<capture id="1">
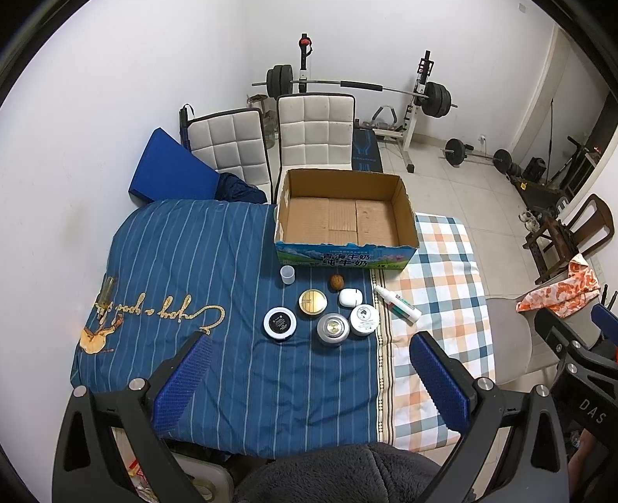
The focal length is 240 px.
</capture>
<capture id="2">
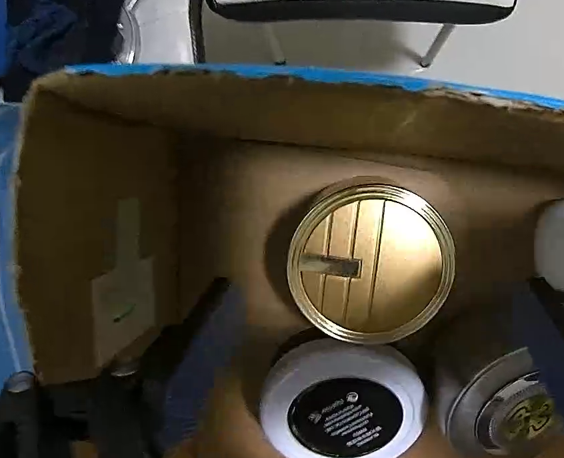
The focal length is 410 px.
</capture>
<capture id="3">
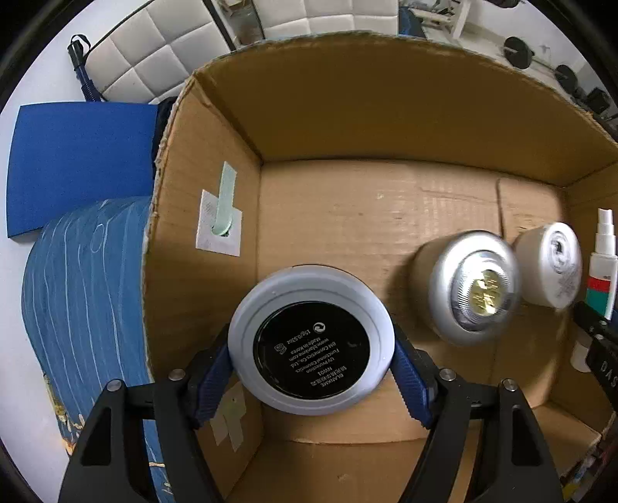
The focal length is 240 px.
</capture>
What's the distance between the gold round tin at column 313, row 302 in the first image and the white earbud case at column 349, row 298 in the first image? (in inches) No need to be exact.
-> 3 inches
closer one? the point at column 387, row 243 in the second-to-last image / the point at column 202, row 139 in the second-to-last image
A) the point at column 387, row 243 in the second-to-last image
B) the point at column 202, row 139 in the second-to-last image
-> A
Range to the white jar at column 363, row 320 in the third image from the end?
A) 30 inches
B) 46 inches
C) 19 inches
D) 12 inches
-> C
